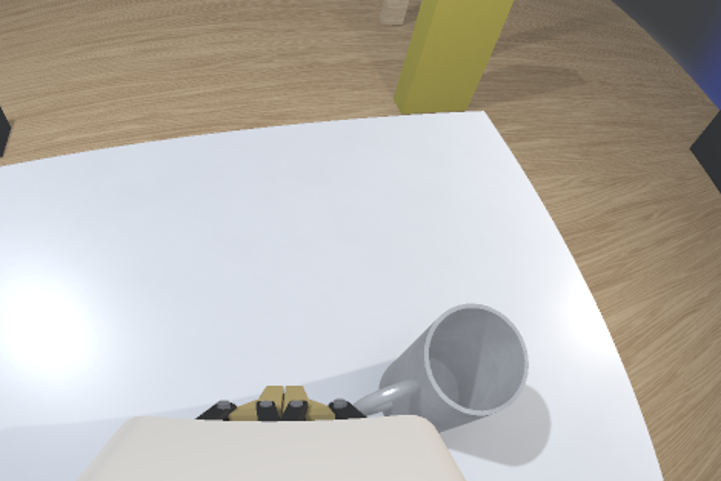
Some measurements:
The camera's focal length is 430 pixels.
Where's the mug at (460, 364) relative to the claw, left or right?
Right.

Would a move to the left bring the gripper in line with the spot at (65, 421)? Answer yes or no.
Yes.

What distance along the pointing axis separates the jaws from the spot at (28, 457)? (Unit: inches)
3.7 inches.

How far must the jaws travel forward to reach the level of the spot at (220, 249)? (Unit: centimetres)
22.9 centimetres.

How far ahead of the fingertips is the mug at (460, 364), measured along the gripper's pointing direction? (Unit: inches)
6.2 inches.

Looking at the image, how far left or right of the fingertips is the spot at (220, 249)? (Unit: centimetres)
6.9 centimetres to the left.

